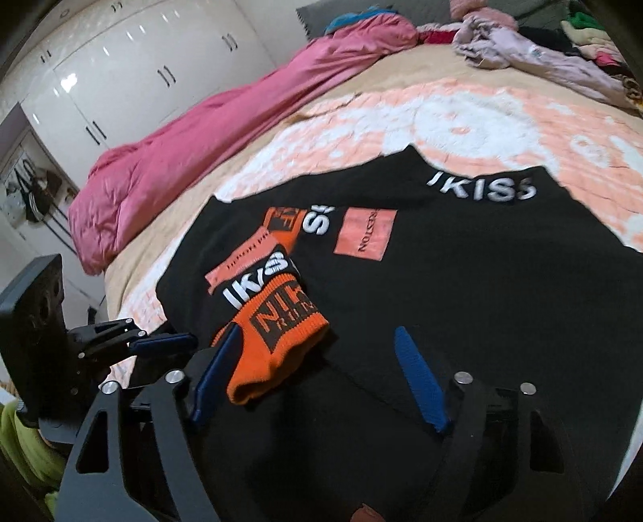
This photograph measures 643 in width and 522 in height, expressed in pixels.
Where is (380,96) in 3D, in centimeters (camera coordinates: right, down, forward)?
(13.0, -35.5, 42.4)

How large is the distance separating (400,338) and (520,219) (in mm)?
128

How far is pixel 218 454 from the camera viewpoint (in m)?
0.118

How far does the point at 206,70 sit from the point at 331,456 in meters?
2.647

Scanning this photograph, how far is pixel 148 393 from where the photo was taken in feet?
0.199

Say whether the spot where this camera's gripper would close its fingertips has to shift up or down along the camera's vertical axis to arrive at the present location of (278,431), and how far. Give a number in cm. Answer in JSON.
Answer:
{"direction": "down", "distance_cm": 6.2}

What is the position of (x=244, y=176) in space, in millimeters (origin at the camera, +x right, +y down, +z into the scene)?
(-132, -154, 404)

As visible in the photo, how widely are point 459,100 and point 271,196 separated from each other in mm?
337

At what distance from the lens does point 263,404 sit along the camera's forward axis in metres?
0.135

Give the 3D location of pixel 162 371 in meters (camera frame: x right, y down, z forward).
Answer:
(-0.146, 0.100, 0.178)

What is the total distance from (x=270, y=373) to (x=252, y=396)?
22 mm

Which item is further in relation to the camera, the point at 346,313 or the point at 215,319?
the point at 215,319

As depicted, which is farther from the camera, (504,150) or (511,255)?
(504,150)

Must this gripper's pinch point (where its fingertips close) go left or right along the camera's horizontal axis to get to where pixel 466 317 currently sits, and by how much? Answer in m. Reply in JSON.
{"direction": "right", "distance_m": 0.077}

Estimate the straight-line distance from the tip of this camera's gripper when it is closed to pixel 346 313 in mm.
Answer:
23

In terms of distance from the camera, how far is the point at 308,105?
2.051 ft

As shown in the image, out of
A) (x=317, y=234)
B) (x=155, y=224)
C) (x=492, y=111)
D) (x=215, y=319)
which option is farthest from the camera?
(x=155, y=224)

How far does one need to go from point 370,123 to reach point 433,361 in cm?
37.1

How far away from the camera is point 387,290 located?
0.472 feet

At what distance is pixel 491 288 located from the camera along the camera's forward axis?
11.6cm

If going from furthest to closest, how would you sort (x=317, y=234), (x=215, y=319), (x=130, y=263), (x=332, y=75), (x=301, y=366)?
(x=332, y=75) → (x=130, y=263) → (x=317, y=234) → (x=215, y=319) → (x=301, y=366)

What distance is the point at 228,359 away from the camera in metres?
0.093

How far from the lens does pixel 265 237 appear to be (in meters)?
0.207

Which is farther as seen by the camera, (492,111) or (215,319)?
(492,111)

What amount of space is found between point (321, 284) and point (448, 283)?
0.085m

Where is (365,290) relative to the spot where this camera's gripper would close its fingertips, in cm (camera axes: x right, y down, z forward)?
(2.8, -2.0, 2.2)

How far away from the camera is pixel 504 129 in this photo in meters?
0.208
